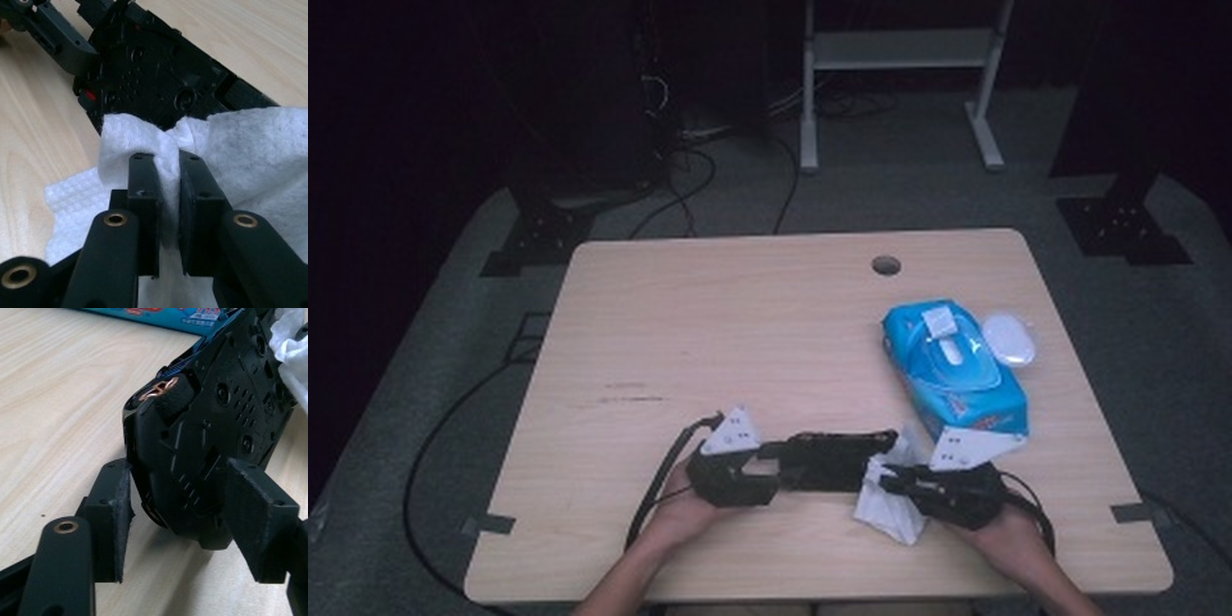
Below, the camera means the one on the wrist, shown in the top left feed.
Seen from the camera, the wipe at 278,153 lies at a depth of 9 centimeters.
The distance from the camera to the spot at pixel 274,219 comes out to 10 centimeters.
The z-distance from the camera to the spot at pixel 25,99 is 20 centimeters.
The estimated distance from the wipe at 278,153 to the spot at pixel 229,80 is 4 centimeters.
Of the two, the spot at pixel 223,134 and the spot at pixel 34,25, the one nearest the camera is the spot at pixel 223,134.
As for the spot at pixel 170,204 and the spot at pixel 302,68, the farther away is the spot at pixel 302,68.
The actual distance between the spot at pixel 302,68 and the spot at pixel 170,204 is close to 19 centimeters.
